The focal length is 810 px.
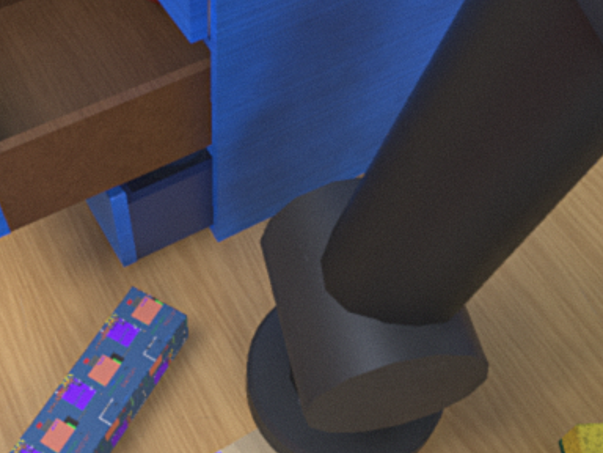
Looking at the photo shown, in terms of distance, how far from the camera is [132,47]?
0.630 m

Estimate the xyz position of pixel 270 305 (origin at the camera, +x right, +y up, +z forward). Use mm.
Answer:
(-25, -63, 647)

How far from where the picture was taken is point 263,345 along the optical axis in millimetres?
589

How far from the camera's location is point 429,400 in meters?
0.494

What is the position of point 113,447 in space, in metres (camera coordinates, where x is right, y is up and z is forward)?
(-0.135, -0.158, 0.570)

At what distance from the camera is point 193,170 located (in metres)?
0.607

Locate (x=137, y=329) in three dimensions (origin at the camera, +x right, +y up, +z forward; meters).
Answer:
(-0.120, -0.075, 0.583)

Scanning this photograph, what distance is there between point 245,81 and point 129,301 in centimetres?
18.7

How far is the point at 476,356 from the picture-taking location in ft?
1.486

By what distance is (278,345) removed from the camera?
590 mm

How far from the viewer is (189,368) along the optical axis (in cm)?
61.1

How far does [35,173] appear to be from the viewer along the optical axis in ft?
1.651

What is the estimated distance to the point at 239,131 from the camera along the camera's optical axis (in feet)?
1.872
